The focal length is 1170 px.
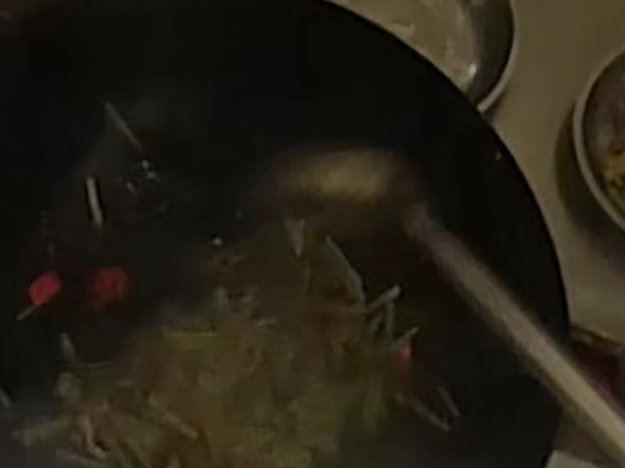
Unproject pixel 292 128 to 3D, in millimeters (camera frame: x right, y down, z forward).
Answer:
(-13, -69, 762)

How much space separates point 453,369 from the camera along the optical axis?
0.73 metres

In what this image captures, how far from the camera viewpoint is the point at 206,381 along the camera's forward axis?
68.8 centimetres

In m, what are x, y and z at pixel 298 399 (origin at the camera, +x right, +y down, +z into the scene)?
(-0.008, 0.100, 0.705)

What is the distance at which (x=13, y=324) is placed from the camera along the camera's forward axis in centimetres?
66.9

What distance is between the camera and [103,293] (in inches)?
28.54

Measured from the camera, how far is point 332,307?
0.75 m

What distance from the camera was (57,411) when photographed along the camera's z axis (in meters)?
0.66

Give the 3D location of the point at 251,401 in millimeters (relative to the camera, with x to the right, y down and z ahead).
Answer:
(-37, 99, 696)

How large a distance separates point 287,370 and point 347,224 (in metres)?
0.11

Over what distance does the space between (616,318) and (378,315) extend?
0.18 meters

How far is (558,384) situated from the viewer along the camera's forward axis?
1.892 ft

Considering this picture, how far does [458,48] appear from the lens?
33.75 inches

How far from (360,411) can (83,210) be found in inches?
8.29

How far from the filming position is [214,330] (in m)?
0.70

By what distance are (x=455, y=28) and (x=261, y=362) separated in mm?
310
